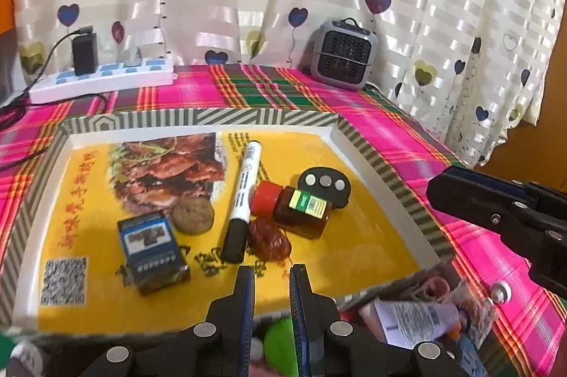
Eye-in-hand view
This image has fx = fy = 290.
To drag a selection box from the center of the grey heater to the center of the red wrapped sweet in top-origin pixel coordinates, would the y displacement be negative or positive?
Positive
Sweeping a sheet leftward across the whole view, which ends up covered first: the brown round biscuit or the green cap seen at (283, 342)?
The green cap
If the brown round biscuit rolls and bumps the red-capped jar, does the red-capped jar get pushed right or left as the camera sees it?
Right
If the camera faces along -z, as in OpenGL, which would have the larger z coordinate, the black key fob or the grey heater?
The black key fob
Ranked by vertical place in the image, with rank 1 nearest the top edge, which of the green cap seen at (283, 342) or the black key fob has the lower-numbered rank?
The black key fob
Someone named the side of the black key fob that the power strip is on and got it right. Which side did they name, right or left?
Left
